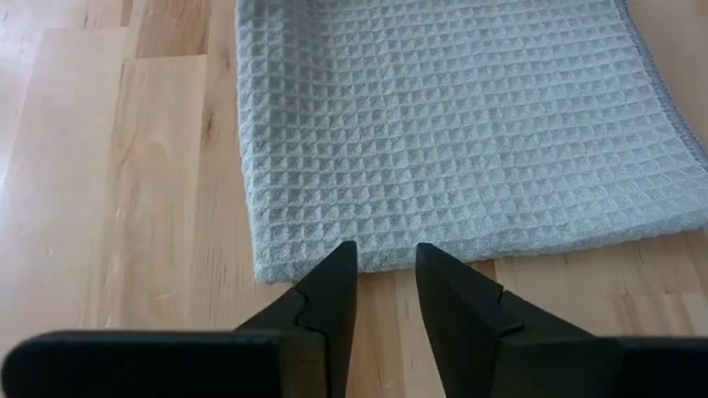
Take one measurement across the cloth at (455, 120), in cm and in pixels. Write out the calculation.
Actual size ≈ 21.2 cm
Endpoints: (240, 143), (669, 98)
Size in the image = √((669 − 240)² + (143 − 98)²) = 431 px
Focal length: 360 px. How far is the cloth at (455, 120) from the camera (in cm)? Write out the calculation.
Depth = focal length × actual size ÷ size in the image = 360 × 21.2 ÷ 431 = 17.7 cm
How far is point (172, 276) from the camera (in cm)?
15.2
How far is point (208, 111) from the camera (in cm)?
17.4
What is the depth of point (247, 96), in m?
0.167
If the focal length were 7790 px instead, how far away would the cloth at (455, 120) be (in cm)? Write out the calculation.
Depth = focal length × actual size ÷ size in the image = 7790 × 21.2 ÷ 431 = 383.2 cm
